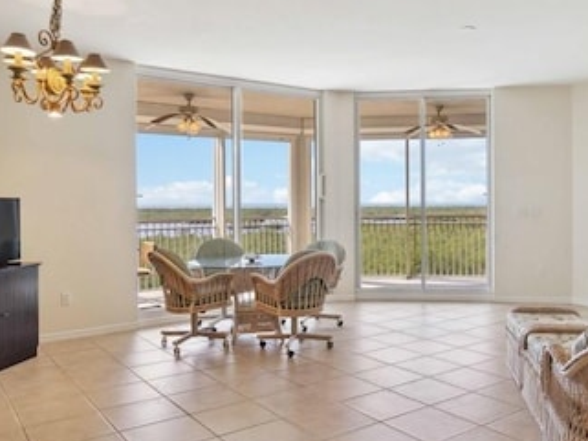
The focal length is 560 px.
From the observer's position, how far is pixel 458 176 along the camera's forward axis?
24.3 feet

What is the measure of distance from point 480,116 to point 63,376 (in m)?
5.81

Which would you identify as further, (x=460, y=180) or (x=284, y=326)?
(x=460, y=180)

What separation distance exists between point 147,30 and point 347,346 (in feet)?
10.8

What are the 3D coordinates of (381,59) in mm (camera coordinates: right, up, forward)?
(927, 1674, 5717)

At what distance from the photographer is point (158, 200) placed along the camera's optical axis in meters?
6.53

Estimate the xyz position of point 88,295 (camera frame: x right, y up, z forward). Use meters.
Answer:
(-2.03, -0.75, 5.83)

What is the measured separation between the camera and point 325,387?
4024 millimetres

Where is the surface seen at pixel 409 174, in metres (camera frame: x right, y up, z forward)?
(1.61, 0.63, 7.56)

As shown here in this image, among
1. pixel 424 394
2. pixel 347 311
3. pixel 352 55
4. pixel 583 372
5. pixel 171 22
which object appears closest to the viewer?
pixel 583 372

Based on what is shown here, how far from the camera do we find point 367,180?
7.58m

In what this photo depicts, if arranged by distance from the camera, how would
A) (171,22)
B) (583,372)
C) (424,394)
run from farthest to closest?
1. (171,22)
2. (424,394)
3. (583,372)

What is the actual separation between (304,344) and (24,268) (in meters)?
2.49

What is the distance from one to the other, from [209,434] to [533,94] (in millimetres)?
5848

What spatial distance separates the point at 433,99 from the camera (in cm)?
741

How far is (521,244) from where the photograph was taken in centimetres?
702

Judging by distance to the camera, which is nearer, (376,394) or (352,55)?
(376,394)

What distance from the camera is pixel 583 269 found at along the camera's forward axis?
667cm

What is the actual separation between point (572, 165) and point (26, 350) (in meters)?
6.33

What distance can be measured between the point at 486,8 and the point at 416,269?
4.22 meters

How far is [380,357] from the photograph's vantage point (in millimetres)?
4742

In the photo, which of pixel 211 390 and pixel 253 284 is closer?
pixel 211 390

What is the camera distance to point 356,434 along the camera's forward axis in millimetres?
3170
